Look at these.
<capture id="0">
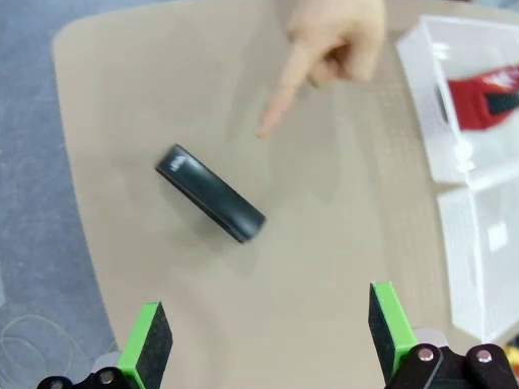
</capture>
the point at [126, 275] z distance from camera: 35.3 cm
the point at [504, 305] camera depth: 46.8 cm
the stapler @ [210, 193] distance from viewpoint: 32.8 cm
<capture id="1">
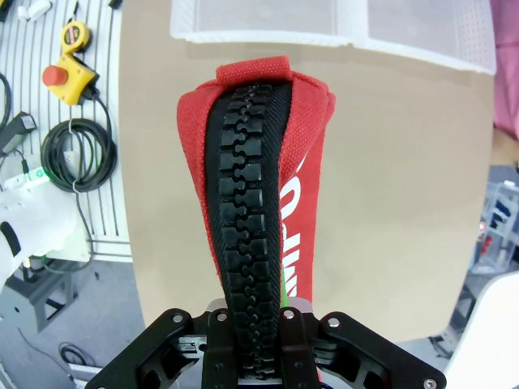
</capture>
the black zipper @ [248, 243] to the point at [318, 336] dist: 4.8 cm
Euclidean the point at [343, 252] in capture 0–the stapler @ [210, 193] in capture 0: 18.5 cm
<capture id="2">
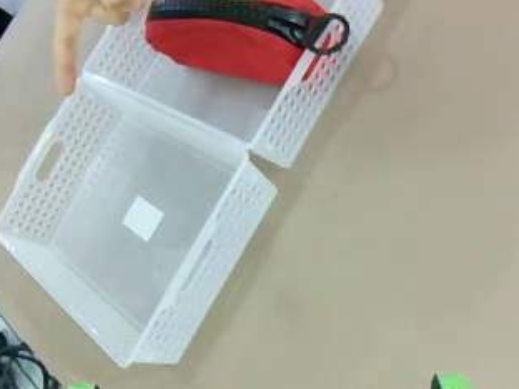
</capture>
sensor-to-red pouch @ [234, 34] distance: 57.3 cm
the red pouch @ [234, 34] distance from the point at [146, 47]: 18.5 cm
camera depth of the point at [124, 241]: 64.5 cm
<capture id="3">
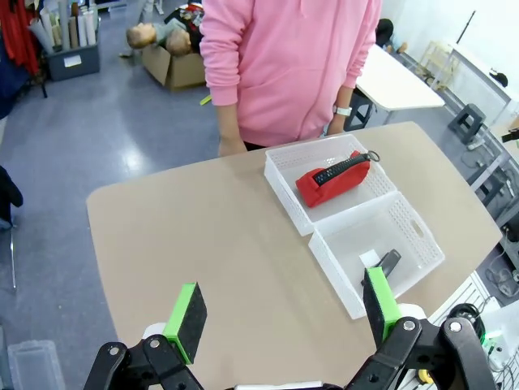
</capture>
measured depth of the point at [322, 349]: 51.6 cm
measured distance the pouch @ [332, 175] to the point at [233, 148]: 34.0 cm
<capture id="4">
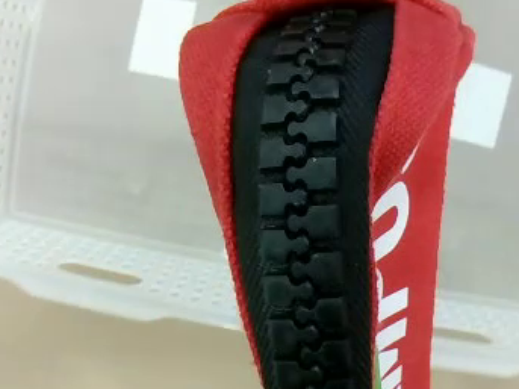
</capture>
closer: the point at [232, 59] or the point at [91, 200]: the point at [232, 59]
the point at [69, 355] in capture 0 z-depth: 110.2 cm
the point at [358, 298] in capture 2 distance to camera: 48.4 cm
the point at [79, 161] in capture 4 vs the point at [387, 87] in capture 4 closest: the point at [387, 87] in capture 4
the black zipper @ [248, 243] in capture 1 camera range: 8.2 cm
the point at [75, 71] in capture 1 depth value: 41.7 cm
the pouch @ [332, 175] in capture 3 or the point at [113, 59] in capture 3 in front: the pouch @ [332, 175] in capture 3
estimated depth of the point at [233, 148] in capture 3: 86.6 cm
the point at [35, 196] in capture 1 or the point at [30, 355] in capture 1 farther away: the point at [30, 355] in capture 1
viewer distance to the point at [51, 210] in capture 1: 45.7 cm
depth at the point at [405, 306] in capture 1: 46.8 cm
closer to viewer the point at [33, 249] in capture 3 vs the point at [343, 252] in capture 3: the point at [343, 252] in capture 3
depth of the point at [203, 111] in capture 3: 222.0 cm
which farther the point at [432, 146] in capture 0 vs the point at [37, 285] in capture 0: the point at [37, 285] in capture 0
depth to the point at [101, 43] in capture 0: 34.9 cm
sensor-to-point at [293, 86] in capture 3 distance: 76.6 cm
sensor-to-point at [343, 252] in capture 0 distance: 42.2 cm
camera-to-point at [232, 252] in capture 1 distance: 8.3 cm
